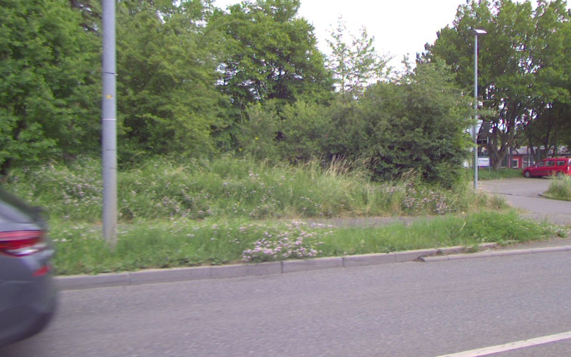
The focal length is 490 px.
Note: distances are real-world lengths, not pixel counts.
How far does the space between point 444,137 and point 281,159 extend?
5.33 m

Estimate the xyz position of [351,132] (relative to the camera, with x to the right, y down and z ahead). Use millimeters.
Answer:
(2291, -1523, 16667)

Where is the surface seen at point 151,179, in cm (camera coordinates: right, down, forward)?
(-309, 3, 1150)

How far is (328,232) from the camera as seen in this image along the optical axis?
8355 mm

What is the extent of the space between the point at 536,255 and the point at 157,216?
23.0ft

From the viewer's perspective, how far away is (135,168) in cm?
1211

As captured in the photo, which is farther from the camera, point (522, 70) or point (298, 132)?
point (522, 70)

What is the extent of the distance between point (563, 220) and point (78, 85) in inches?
493

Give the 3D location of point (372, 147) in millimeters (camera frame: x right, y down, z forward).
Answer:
(2812, -969, 15490)

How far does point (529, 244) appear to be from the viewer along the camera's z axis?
8882 millimetres

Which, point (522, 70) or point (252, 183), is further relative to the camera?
point (522, 70)

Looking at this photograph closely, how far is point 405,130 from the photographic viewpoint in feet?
51.3

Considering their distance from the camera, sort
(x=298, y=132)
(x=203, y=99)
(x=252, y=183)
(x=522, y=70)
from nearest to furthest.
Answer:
(x=252, y=183), (x=203, y=99), (x=298, y=132), (x=522, y=70)

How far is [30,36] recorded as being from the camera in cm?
1075

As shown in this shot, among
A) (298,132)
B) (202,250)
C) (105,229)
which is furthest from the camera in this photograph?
(298,132)

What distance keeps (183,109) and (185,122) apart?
0.51 m

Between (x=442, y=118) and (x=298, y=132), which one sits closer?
(x=442, y=118)

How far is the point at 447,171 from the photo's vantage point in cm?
1563

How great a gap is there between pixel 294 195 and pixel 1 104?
722cm

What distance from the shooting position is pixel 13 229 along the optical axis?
3287mm

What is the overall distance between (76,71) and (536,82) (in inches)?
1284

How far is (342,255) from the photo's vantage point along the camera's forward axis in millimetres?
7256

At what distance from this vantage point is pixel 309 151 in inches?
647
